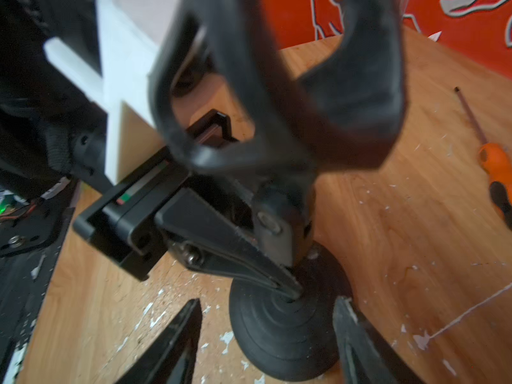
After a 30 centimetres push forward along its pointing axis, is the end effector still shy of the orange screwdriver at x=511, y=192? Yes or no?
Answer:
No.
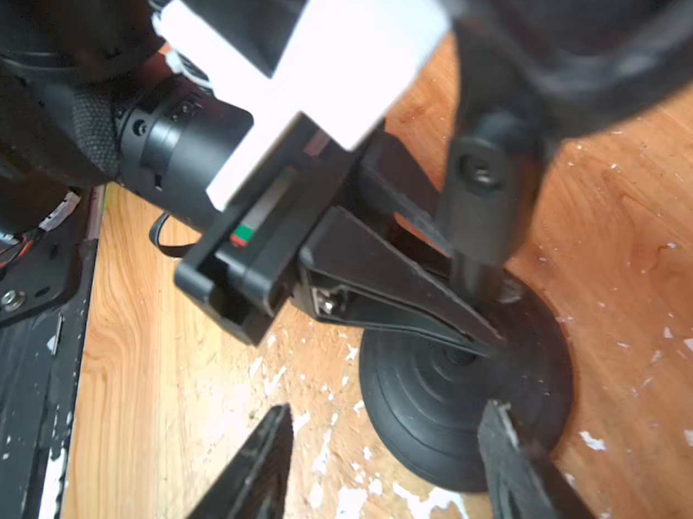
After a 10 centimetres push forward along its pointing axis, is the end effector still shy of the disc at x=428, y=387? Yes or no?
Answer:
No.
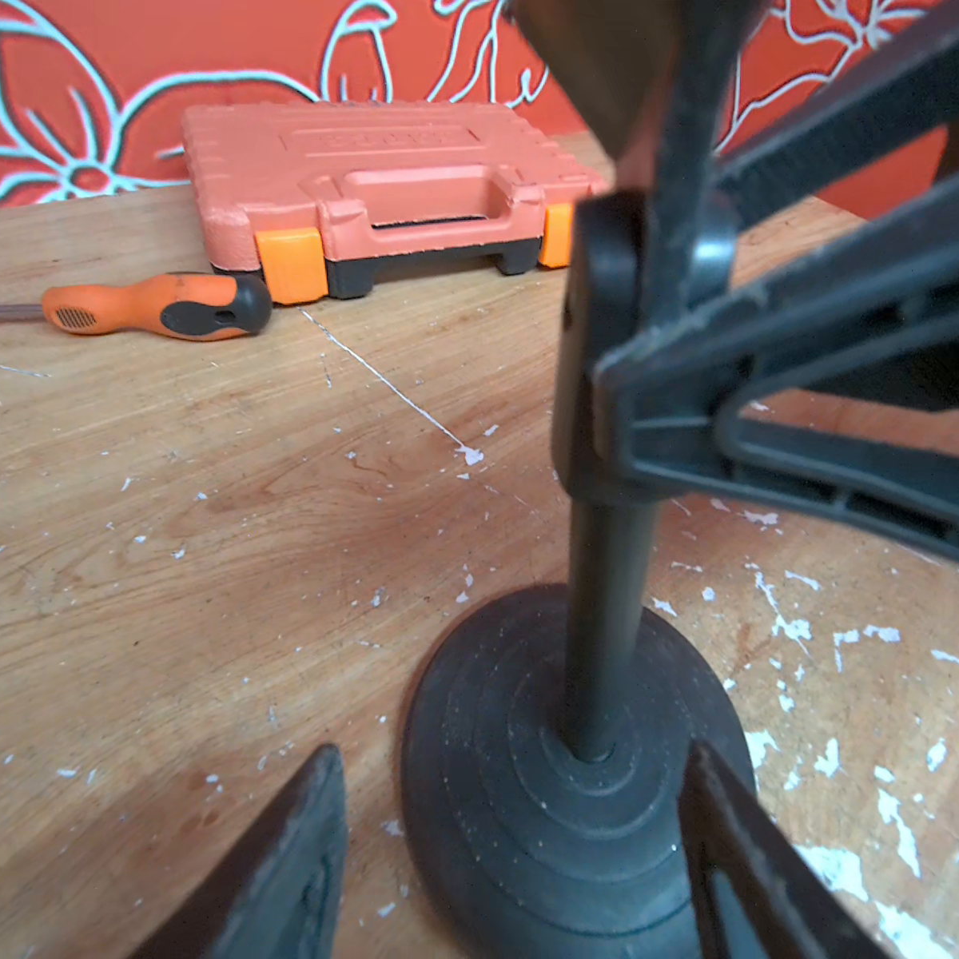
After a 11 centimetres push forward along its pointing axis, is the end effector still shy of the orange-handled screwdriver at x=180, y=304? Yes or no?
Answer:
Yes.
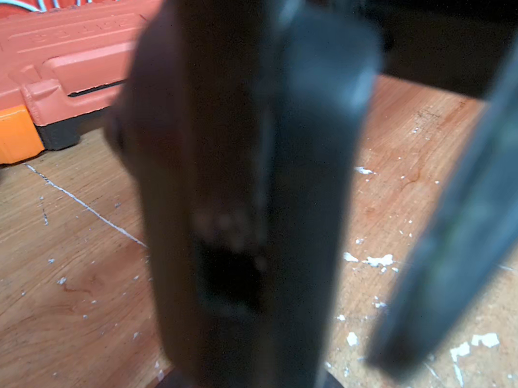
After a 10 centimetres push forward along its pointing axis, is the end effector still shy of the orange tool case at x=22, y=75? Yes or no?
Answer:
Yes.
